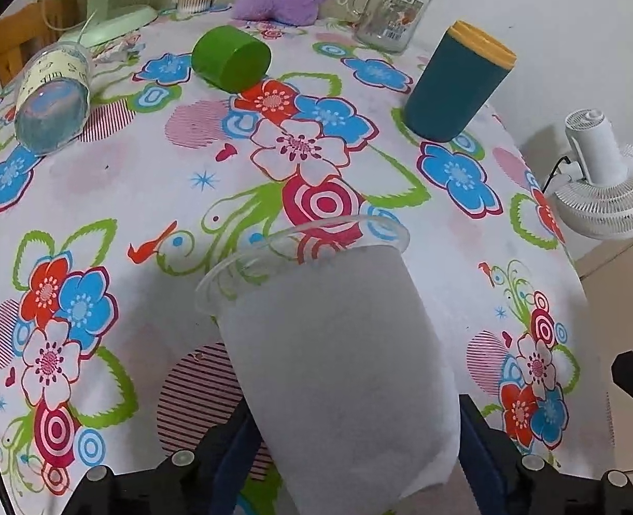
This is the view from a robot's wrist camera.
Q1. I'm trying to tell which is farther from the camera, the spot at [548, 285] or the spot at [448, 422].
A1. spot at [548, 285]

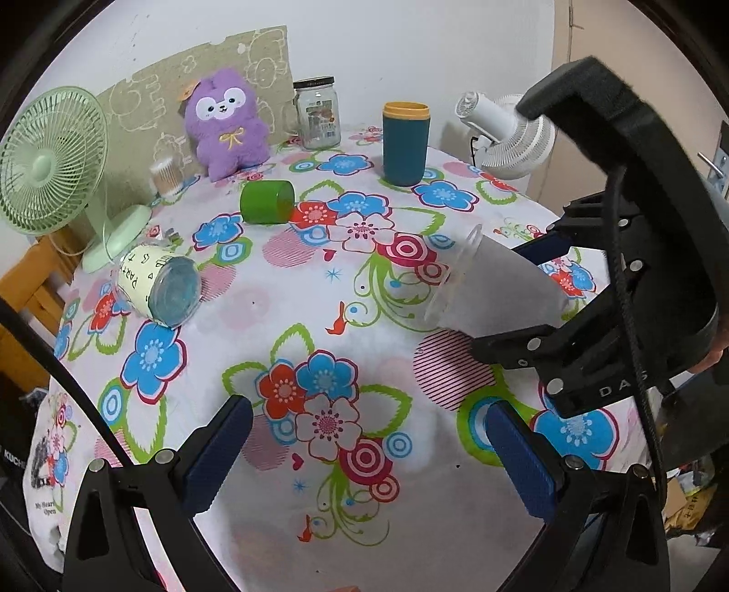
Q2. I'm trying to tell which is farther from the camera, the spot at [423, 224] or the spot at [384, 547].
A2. spot at [423, 224]

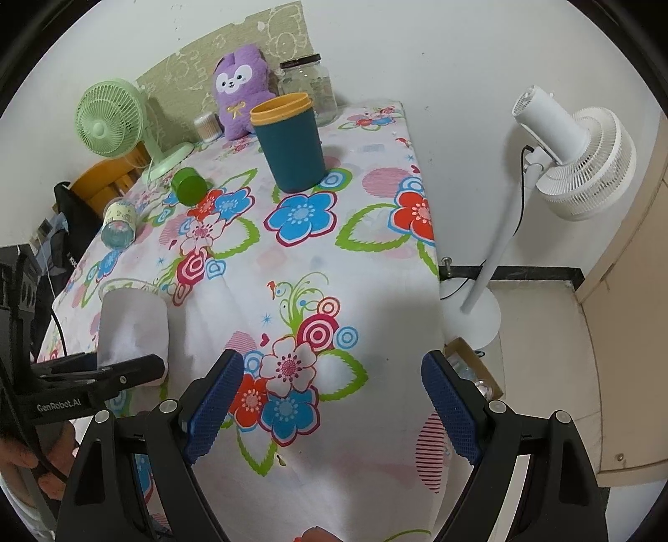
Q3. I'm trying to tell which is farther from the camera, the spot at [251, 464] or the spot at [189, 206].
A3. spot at [189, 206]

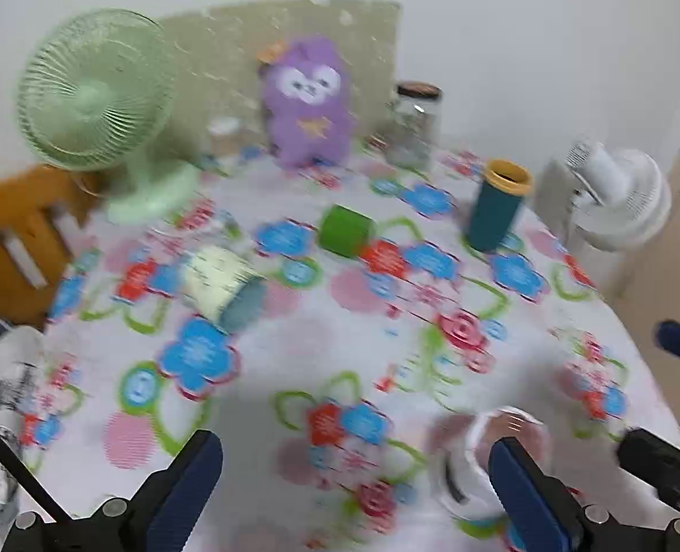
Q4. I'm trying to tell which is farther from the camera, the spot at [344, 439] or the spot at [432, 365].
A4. spot at [432, 365]

